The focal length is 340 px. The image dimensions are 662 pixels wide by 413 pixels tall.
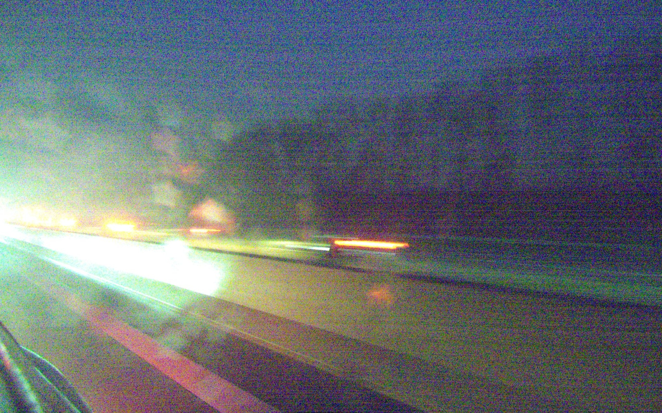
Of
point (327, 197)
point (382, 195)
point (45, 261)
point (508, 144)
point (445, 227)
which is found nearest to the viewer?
point (45, 261)

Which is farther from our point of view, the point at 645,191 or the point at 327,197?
the point at 327,197

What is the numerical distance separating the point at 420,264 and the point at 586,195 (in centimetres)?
2578

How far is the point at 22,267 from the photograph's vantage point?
9.54m

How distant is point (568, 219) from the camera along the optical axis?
27.7m

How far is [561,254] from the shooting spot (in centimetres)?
2401

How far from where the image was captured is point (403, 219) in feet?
124

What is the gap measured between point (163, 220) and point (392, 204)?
58.8 meters

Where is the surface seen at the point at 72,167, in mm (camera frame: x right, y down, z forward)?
(-1019, -148, 1381)

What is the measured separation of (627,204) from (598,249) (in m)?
7.40

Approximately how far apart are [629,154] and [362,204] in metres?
26.2

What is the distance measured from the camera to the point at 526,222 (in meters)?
29.1

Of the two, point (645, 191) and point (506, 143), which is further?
point (506, 143)

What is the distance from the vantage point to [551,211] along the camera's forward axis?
2914cm

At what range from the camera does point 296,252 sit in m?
19.8

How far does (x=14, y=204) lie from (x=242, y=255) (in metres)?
13.8

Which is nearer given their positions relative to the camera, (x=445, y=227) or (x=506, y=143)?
(x=445, y=227)

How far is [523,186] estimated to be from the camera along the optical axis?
1329 inches

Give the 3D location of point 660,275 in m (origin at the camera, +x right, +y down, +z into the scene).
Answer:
(12.41, 2.54, 12.77)

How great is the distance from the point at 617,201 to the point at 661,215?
305cm

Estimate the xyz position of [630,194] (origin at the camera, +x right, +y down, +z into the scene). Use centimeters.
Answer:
(2472, -83, 2797)

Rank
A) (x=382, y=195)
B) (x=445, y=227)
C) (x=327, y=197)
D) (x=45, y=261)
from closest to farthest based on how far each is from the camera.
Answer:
(x=45, y=261)
(x=445, y=227)
(x=382, y=195)
(x=327, y=197)

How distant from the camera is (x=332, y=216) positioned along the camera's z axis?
45.2 meters
